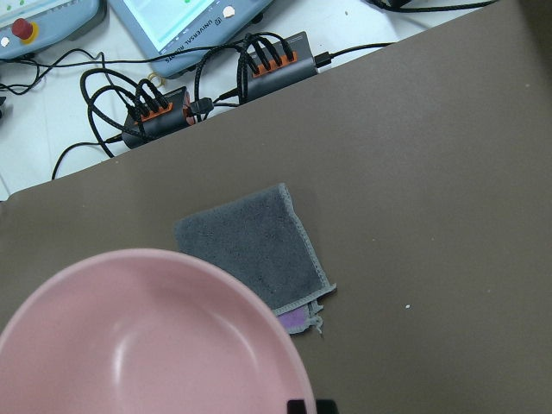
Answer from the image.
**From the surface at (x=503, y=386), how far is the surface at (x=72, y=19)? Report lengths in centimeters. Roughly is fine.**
Just about 70 centimeters.

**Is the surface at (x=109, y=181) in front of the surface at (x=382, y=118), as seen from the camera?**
nope

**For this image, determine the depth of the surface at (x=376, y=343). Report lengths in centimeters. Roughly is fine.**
I'd say 33 centimeters.

